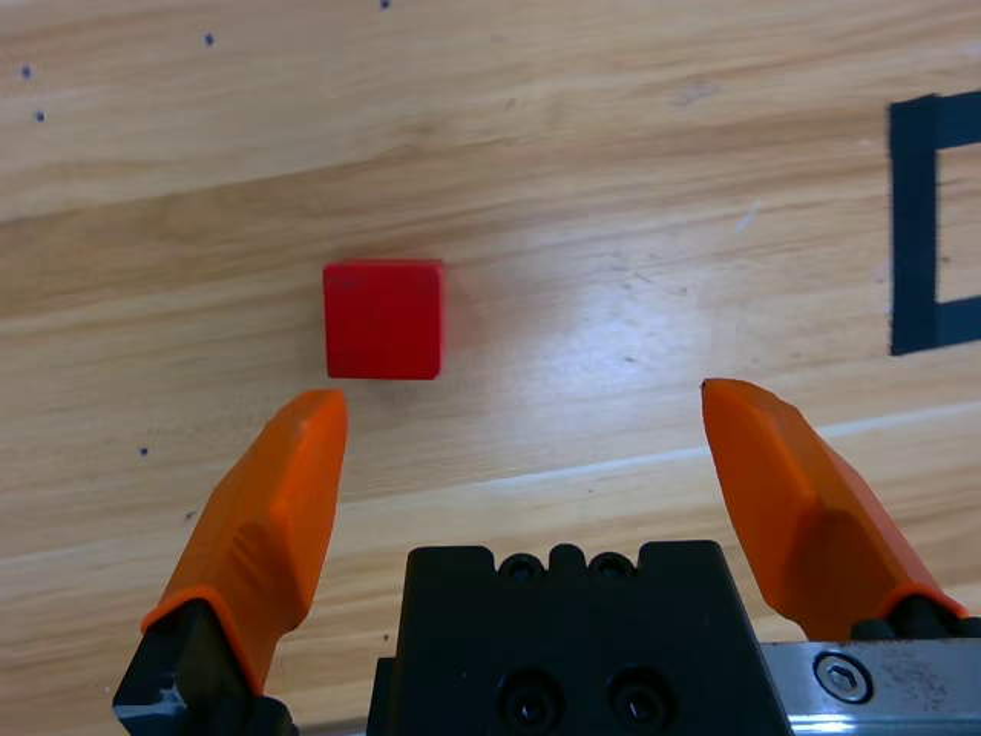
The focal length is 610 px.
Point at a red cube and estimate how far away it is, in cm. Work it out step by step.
Pixel: (385, 318)
Edge pixels: (383, 259), (383, 379)
Span in the image = 379 − 259 = 120 px
Real span ≈ 4.1 cm
Distance = focal length × real span ÷ span in the image = 610 × 4.1 ÷ 120 = 20.8 cm
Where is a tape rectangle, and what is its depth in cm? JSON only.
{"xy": [915, 230], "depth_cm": 24.7}
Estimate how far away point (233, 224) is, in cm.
23.9
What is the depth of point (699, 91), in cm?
23.3
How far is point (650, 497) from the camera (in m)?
0.270
